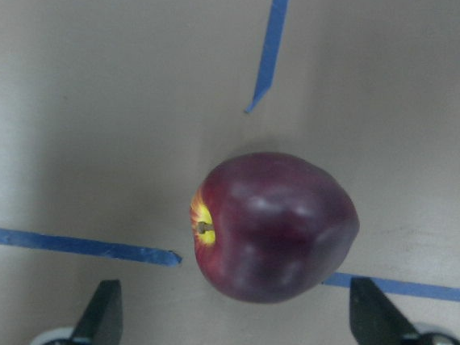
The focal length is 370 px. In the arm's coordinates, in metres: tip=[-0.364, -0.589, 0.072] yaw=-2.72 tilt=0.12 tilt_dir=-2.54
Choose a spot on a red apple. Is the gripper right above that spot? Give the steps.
Red apple: at (276, 224)
Where the gripper would land: (220, 255)
Error right in the image ≈ 0.027 m
Error up in the image ≈ 0.017 m
Image right, in the arm's axes = (cos(yaw), sin(yaw)) = (cos(-2.72), sin(-2.72)) = (-0.912, -0.409)
Image up, in the arm's axes = (-sin(yaw), cos(yaw)) = (0.409, -0.912)
Move = error right · image right + error up · image up = 0.027 · (-0.912, -0.409) + 0.017 · (0.409, -0.912) = (-0.018, -0.027) m
Target = tip + move = (-0.364, -0.589) + (-0.018, -0.027) = (-0.382, -0.616) m
Distance to move = √((-0.018)² + (-0.027)²) = 0.032 m
Lined up (within 0.02 m)? 0.032 ≥ 0.02, so no
